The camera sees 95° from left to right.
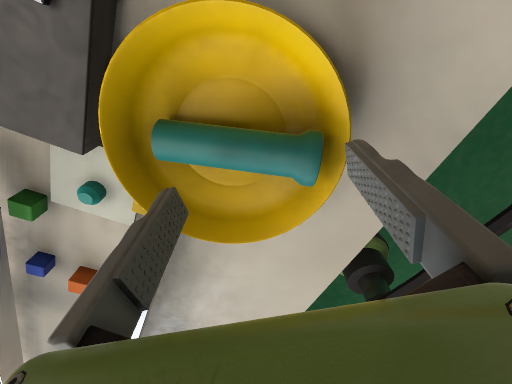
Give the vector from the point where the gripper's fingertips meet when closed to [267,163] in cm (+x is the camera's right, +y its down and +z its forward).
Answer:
(0.8, -1.8, 6.1)

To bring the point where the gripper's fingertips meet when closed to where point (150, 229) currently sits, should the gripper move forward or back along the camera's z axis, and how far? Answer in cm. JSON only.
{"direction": "back", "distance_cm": 3.2}

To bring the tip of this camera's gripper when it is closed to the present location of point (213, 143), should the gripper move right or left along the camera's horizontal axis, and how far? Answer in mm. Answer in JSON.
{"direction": "left", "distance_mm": 40}

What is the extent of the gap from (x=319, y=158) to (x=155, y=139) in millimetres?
145

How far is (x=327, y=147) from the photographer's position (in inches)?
9.06

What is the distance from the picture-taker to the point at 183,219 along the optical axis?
5.88 inches

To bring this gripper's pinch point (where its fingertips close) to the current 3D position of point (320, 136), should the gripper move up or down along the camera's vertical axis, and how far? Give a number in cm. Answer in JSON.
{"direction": "up", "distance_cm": 4.1}

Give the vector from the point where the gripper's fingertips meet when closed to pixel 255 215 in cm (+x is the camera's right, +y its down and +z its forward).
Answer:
(-0.3, 3.5, 13.5)

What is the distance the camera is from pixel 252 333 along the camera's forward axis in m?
0.044

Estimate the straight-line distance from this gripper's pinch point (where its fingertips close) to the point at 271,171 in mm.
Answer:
70

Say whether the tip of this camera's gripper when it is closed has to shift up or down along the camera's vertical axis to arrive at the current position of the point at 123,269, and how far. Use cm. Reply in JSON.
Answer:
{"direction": "down", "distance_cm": 3.7}

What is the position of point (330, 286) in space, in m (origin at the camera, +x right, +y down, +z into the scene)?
(0.503, 0.638, 1.594)

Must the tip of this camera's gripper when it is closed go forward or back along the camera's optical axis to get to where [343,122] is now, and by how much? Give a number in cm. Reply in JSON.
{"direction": "forward", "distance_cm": 5.5}

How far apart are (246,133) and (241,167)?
0.031 metres

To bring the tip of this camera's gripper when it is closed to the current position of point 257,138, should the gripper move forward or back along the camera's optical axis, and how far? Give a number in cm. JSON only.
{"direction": "forward", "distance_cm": 6.0}

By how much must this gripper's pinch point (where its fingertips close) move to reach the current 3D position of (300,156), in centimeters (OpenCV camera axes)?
(3.5, -2.3, 5.4)

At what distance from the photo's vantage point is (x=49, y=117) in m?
0.212

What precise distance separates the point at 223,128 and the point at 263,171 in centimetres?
5.3

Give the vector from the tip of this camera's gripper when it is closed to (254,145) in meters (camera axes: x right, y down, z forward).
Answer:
(-0.004, -0.034, 0.059)

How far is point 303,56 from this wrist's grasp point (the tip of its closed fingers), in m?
0.113
